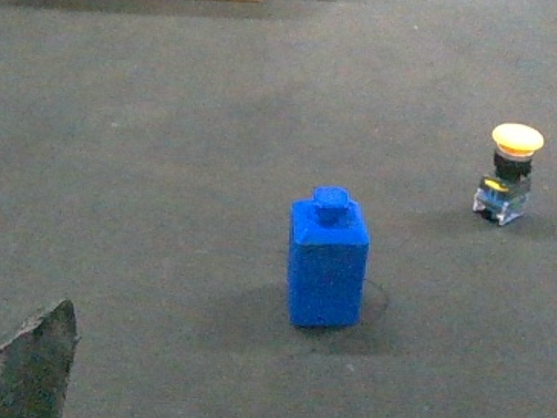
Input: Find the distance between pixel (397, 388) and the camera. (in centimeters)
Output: 37.2cm, roughly.
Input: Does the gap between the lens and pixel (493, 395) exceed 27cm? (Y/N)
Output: Y
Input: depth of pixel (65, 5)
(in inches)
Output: It's roughly 42.0in from the lens.
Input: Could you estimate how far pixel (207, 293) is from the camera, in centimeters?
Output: Close to 43.9cm.
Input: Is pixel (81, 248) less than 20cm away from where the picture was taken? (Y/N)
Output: N
